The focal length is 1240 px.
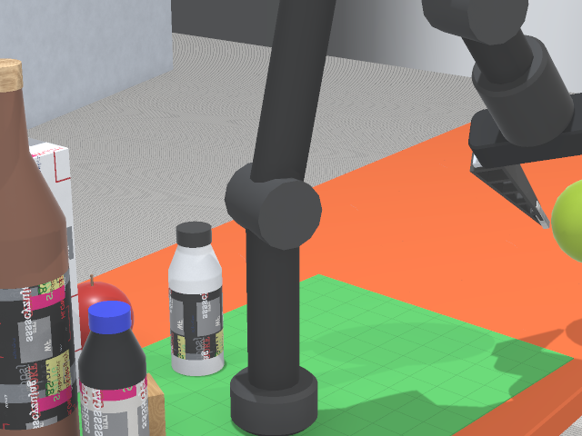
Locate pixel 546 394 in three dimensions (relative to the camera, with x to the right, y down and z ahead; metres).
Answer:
(0.213, 0.147, 1.036)

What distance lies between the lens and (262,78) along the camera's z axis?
19.332 feet

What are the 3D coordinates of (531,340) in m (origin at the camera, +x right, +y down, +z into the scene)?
(0.220, 0.112, 1.138)

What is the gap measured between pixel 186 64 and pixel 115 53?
2.252ft

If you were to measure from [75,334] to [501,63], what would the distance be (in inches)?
16.03

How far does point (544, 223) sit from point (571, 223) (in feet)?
0.116

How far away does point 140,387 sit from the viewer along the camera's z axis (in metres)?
0.889

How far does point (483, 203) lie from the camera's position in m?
1.512

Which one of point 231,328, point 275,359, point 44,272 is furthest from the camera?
point 231,328

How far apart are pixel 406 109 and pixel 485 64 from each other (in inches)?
174.20

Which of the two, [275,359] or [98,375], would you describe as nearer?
[98,375]

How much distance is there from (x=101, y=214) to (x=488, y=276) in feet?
9.370

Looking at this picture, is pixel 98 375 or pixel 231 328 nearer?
pixel 98 375

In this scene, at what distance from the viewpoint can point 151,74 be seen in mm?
5893

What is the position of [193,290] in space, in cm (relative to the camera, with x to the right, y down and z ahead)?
(-8.2, 6.1, 104.1)

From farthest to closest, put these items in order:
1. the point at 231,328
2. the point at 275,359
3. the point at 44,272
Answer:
the point at 231,328 > the point at 275,359 > the point at 44,272

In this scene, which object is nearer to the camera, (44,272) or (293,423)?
(44,272)

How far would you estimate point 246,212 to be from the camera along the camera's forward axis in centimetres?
91.6

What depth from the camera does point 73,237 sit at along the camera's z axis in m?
0.997

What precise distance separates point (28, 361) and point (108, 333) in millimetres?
62

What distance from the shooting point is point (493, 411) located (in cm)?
100.7

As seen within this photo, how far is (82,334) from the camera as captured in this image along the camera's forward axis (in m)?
1.069

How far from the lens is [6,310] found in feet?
2.841
